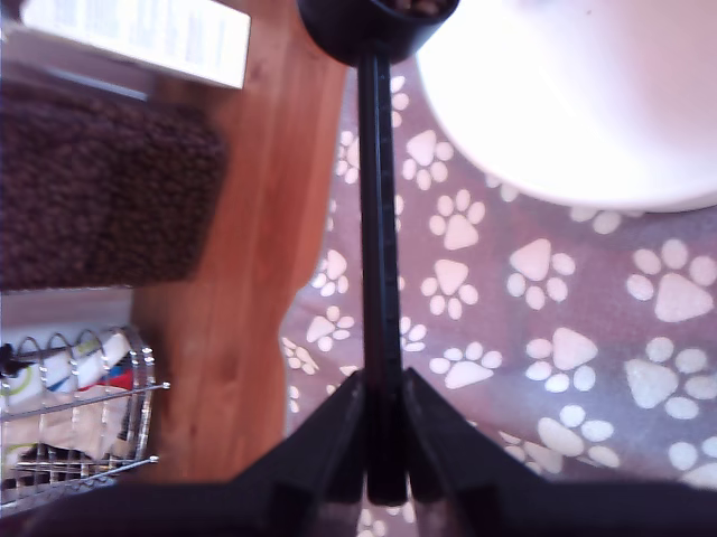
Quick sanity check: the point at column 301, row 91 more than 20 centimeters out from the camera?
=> yes
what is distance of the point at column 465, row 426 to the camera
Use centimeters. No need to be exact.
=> roughly 10 centimeters
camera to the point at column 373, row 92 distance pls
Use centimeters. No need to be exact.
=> roughly 13 centimeters
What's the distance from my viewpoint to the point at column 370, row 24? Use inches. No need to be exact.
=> roughly 5 inches
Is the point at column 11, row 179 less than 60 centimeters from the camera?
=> yes
